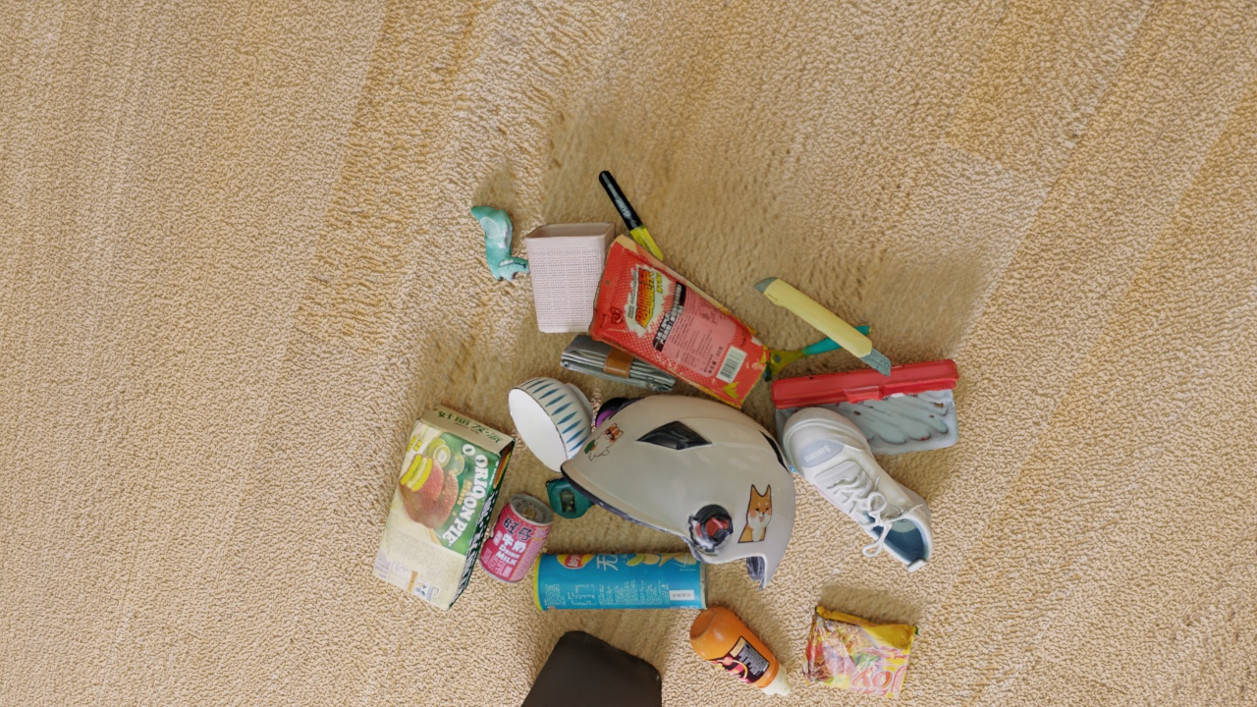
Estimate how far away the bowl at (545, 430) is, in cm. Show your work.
Opposite edges: (512, 388), (577, 453)
Actual span across the view ≈ 10.8 cm
Apparent span = √((577 - 512)² + (453 - 388)²) = 92 px
Focal length ≈ 900 px
Depth = focal length · actual span / apparent span = 900 · 10.8 / 92 = 105.7 cm
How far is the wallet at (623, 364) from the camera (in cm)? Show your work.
Opposite edges: (564, 348), (674, 385)
Actual span across the view ≈ 13.2 cm
Apparent span = √((674 - 564)² + (385 - 348)²) = 116 px
Depth = focal length · actual span / apparent span = 900 · 13.2 / 116 = 102.4 cm
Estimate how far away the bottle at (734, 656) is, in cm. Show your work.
Opposite edges: (689, 630), (790, 689)
Actual span across the view ≈ 14.7 cm
Apparent span = √((790 - 689)² + (689 - 630)²) = 117 px
Depth = focal length · actual span / apparent span = 900 · 14.7 / 117 = 113.1 cm
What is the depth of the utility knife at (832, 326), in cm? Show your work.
Opposite edges: (761, 280), (892, 366)
Actual span across the view ≈ 17.2 cm
Apparent span = √((892 - 761)² + (366 - 280)²) = 157 px
Depth = focal length · actual span / apparent span = 900 · 17.2 / 157 = 98.6 cm
